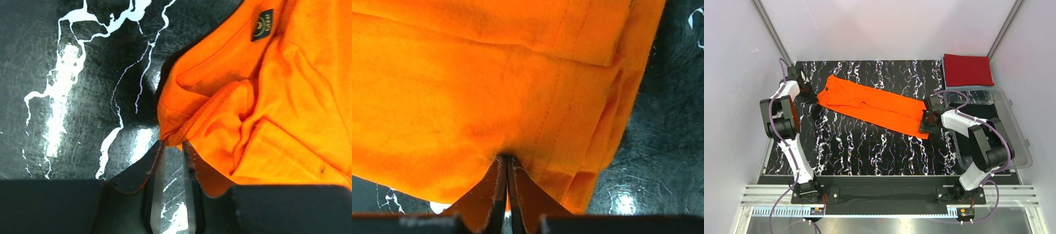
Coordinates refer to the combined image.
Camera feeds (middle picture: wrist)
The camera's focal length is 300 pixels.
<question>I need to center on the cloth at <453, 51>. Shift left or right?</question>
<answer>left</answer>
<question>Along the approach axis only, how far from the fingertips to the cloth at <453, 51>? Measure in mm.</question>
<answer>26</answer>
